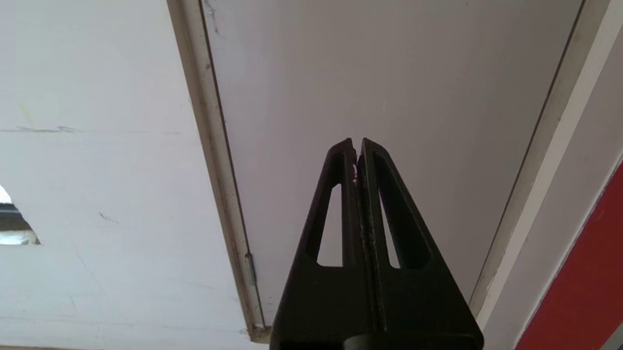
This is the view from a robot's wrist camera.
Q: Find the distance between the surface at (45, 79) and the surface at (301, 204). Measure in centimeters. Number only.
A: 45.6
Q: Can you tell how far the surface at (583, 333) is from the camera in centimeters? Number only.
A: 65.6
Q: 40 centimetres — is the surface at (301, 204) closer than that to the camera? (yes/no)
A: no
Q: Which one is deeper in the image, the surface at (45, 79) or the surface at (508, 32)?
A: surface at (45, 79)
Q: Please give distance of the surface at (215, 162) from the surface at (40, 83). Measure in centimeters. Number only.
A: 28.7
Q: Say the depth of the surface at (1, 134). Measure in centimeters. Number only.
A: 67.1
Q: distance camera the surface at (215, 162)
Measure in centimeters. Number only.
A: 69.7
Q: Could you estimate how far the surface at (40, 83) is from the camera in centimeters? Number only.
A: 59.9
